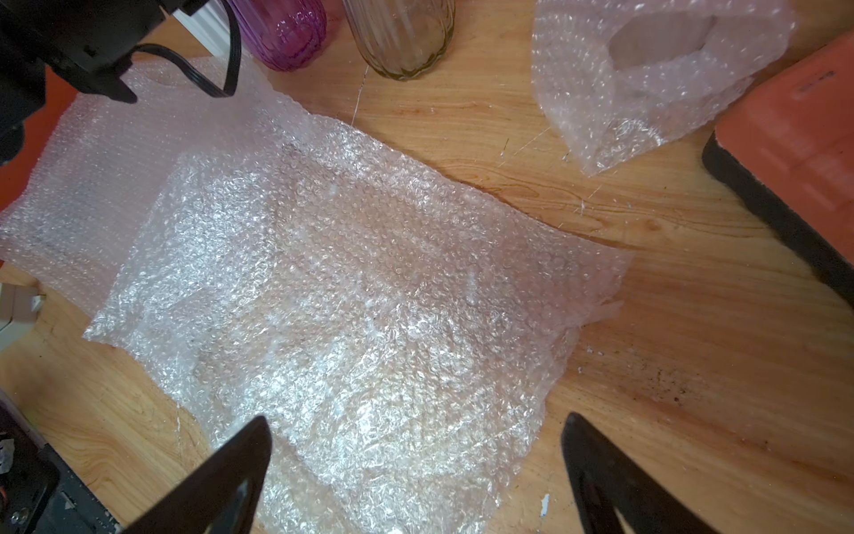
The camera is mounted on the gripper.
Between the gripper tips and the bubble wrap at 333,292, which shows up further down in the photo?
The gripper tips
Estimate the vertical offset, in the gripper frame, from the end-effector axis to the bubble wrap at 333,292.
Down 6.0 cm
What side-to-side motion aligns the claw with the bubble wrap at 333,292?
Left 8.1 cm
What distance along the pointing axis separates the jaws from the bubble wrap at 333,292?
17.4 cm
